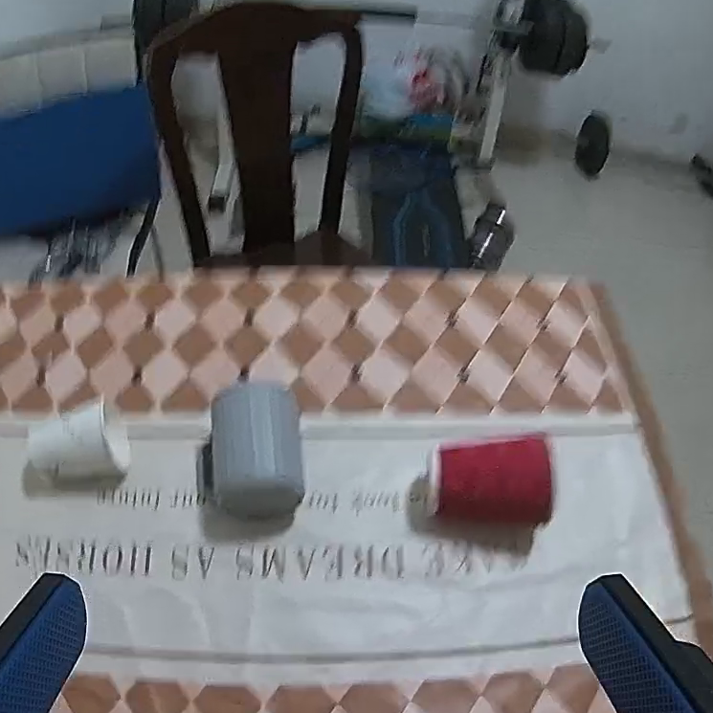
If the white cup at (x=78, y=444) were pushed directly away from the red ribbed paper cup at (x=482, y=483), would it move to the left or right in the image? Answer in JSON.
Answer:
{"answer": "left"}
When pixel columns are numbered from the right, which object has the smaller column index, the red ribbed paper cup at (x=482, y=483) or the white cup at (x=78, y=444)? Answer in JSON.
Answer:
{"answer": "the red ribbed paper cup"}
